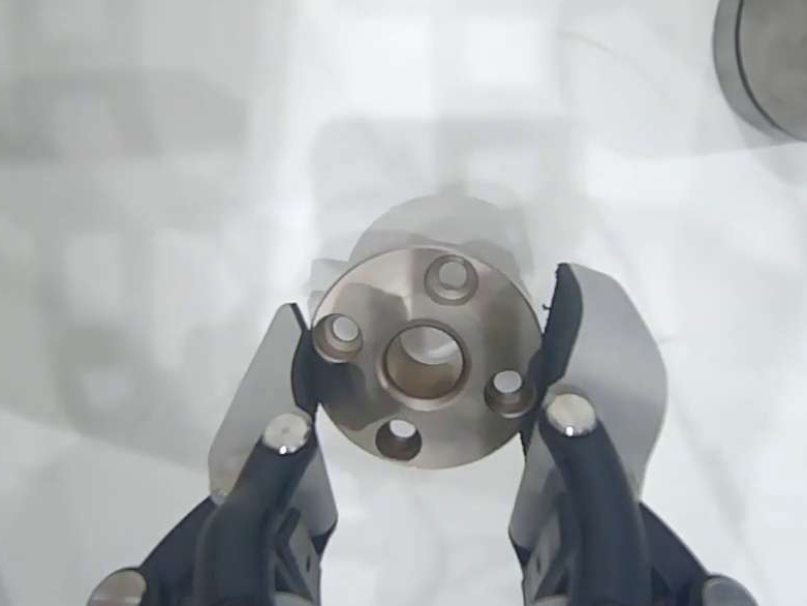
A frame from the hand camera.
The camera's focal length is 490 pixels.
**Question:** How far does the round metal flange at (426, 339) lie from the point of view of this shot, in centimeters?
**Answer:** Approximately 11.2 centimeters.

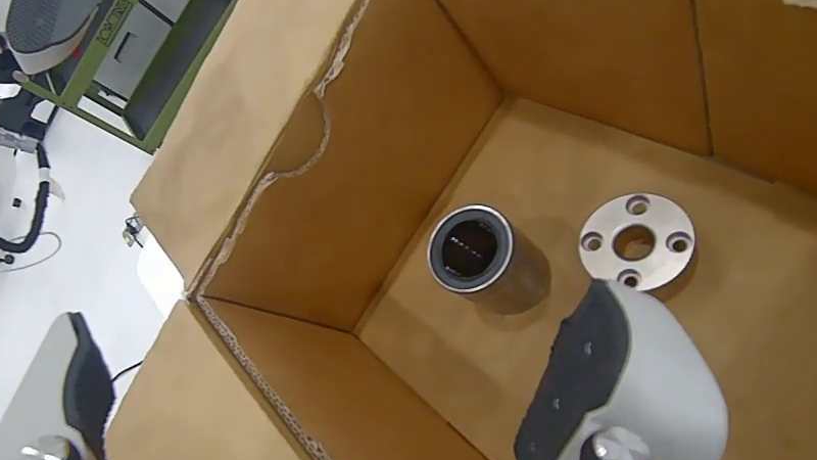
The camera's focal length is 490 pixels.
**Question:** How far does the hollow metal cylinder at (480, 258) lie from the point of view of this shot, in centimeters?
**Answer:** Approximately 29.2 centimeters.

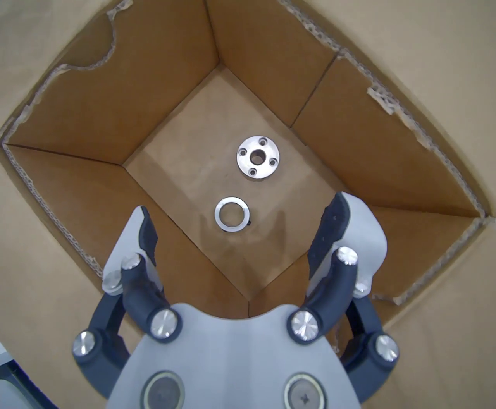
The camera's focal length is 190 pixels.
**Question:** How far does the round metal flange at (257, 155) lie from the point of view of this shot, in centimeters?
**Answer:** Approximately 26.5 centimeters.

